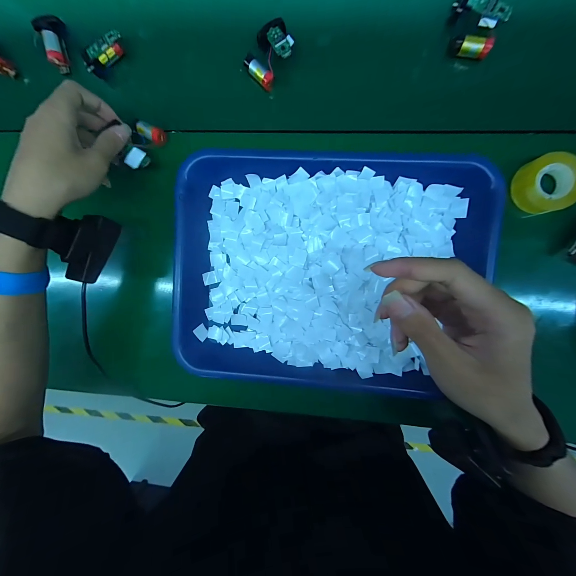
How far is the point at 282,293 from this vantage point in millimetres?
285

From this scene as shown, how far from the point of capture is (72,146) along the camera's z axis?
22.3 centimetres

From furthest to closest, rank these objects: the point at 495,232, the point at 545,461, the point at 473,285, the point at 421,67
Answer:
1. the point at 421,67
2. the point at 495,232
3. the point at 545,461
4. the point at 473,285

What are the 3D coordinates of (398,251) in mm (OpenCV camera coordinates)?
(117, -39, 256)

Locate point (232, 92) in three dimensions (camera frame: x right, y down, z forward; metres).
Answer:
(-0.073, -0.258, 0.322)

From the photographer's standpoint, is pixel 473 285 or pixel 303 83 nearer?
pixel 473 285

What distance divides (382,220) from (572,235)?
0.655 ft

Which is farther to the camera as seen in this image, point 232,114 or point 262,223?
point 232,114

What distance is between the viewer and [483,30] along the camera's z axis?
0.823 ft

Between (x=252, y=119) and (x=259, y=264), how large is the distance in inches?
8.31

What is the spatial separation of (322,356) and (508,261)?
11.03 inches

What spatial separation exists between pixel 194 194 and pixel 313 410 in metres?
0.299

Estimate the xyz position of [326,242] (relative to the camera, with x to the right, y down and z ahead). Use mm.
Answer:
(42, -49, 262)

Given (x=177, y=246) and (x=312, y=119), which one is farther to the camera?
(x=312, y=119)

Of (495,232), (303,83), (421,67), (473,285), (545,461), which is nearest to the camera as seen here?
(473,285)

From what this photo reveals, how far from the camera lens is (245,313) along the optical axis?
29.9cm

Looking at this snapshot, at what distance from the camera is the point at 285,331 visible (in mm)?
286

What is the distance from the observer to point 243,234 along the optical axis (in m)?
0.290

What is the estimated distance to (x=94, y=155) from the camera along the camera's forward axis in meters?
0.236

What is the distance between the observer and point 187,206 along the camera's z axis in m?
0.273

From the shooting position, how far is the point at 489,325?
0.457ft

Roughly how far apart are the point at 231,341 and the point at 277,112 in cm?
31.0

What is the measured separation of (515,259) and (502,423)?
0.251 metres
